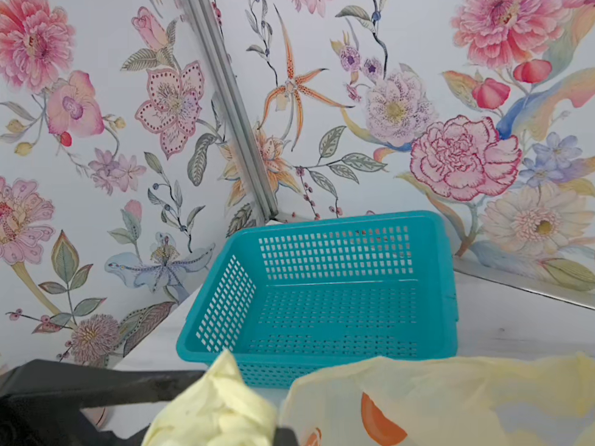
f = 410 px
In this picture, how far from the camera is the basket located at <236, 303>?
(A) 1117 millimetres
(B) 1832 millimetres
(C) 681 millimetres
C

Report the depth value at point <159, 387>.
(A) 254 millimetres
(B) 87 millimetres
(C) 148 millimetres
C

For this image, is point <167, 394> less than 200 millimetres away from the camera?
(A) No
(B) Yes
B

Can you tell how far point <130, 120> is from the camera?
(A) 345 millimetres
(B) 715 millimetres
B

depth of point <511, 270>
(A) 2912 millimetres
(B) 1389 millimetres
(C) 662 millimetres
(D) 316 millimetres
C

